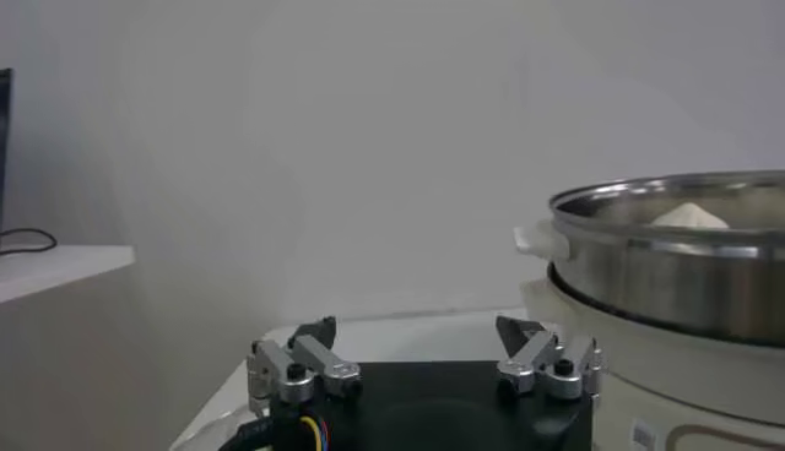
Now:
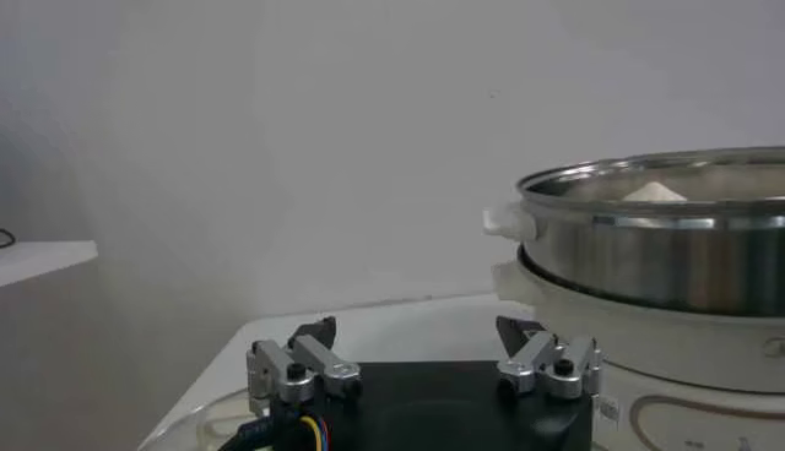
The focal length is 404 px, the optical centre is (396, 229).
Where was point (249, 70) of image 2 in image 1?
[282, 83]
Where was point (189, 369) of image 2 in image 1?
[213, 373]
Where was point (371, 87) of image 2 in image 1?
[399, 101]
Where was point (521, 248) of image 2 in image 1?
[552, 267]
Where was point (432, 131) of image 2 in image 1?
[459, 145]
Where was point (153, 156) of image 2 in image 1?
[188, 164]
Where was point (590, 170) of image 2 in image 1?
[624, 189]
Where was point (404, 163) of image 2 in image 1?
[430, 176]
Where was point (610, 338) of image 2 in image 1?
[644, 363]
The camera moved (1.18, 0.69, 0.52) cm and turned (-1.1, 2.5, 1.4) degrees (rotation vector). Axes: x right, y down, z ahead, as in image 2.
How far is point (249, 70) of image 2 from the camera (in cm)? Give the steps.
Same point in image 1: (282, 83)
Lens distortion: small
Without the rotation = (282, 83) rotated by (1.1, -2.5, -1.4) degrees = (258, 75)
Disparity in x = 258 - 249 = 9 px, too small to triangulate
Depth ≈ 61.8 cm
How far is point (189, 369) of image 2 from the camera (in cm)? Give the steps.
Same point in image 1: (213, 373)
Lens distortion: small
Without the rotation = (213, 373) rotated by (1.1, -2.5, -1.4) degrees = (196, 372)
Disparity in x = 196 - 189 = 7 px, too small to triangulate
Depth ≈ 74.4 cm
